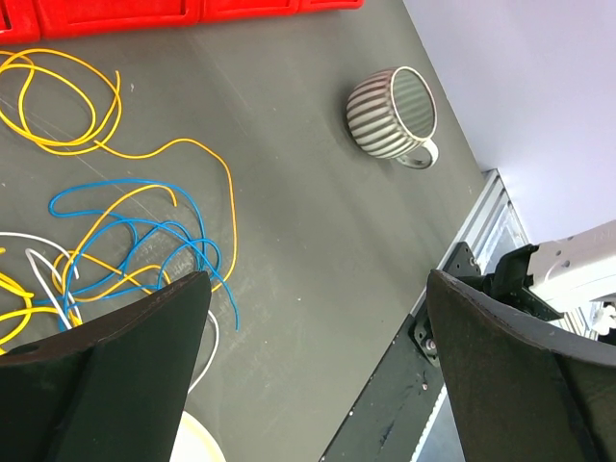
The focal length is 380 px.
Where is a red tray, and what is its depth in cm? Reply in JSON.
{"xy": [63, 18], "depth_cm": 24.2}
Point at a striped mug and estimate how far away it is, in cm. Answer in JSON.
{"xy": [390, 108], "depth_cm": 40.0}
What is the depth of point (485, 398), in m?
0.096
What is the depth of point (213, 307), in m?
0.319
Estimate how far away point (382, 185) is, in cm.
48.9
